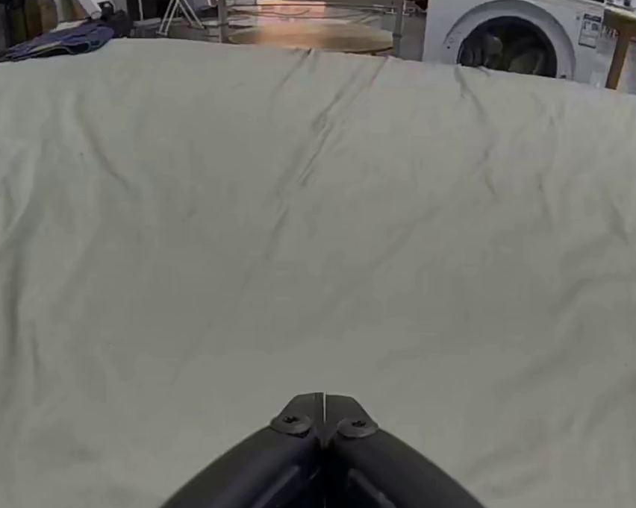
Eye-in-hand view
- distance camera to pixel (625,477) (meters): 0.172
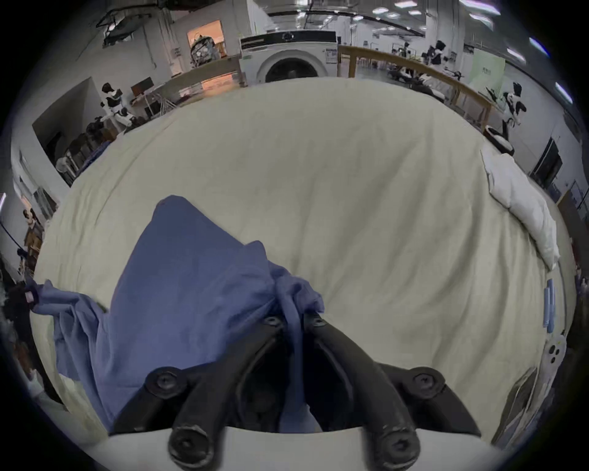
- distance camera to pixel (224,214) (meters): 0.161
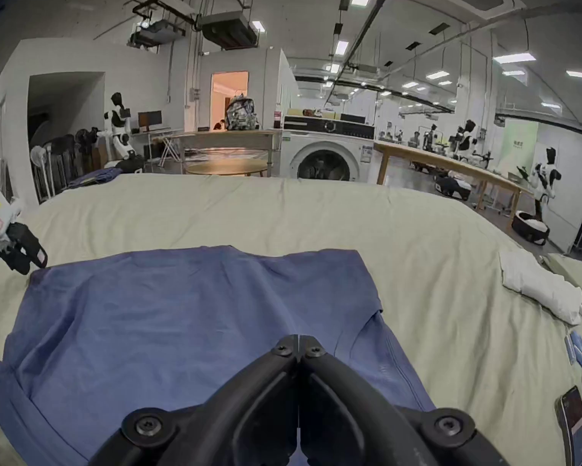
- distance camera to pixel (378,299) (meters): 0.277
